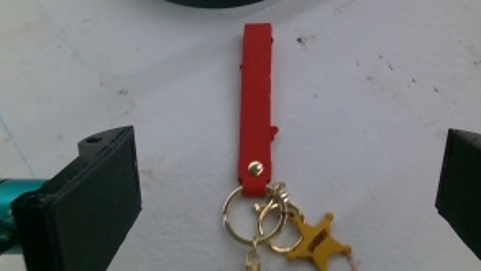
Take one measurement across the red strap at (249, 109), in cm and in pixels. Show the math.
Physical span: about 1.6 cm
Opposite edges: (239, 109), (269, 110)
Span in pixels = sqrt((269 - 239)^2 + (110 - 109)^2) = 30 px
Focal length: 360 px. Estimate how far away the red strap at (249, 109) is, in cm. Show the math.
Distance = focal length * physical span / span in pixels = 360 * 1.6 / 30 = 19.2 cm
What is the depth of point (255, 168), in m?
0.180
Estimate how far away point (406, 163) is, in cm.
19.2
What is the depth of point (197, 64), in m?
0.220
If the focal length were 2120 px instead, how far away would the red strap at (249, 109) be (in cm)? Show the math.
Distance = focal length * physical span / span in pixels = 2120 * 1.6 / 30 = 113.1 cm
